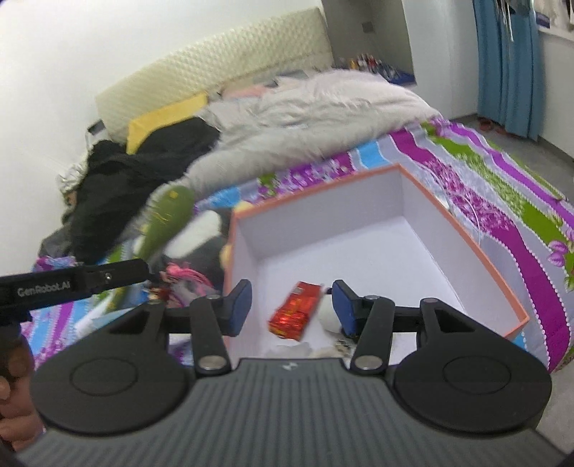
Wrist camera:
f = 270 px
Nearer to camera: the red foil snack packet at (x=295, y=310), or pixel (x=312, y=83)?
red foil snack packet at (x=295, y=310)
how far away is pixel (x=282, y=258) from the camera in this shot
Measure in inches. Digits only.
20
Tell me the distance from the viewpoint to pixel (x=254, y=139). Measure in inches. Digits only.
29
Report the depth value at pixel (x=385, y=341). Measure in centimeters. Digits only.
6
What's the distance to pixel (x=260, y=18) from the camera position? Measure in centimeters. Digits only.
151
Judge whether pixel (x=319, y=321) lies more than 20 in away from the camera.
no
